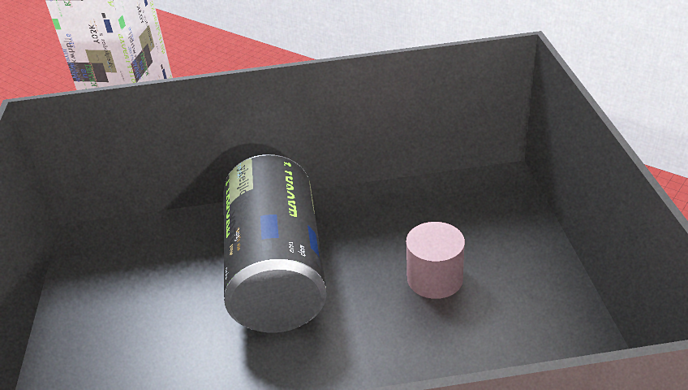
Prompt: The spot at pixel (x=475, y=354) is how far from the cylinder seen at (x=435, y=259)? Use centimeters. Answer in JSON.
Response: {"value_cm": 6.6}

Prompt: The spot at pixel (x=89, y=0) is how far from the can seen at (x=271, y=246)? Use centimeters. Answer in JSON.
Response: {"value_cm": 33.3}

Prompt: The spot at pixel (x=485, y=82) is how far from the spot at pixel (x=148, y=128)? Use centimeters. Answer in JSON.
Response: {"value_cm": 26.1}

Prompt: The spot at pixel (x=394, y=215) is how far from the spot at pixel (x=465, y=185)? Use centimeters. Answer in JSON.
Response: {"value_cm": 6.8}

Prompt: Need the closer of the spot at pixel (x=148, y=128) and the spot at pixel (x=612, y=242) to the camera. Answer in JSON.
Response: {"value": "spot at pixel (x=612, y=242)"}

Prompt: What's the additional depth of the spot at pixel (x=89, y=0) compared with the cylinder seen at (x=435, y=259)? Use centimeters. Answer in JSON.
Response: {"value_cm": 16.6}

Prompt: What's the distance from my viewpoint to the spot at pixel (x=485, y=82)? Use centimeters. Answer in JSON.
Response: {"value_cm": 56.7}

